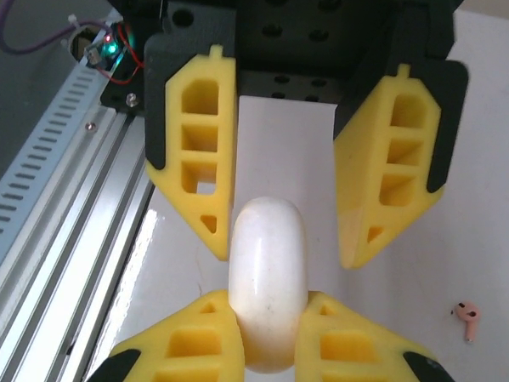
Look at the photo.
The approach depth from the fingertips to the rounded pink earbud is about 135 mm.
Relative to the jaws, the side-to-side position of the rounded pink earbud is 164 mm right.
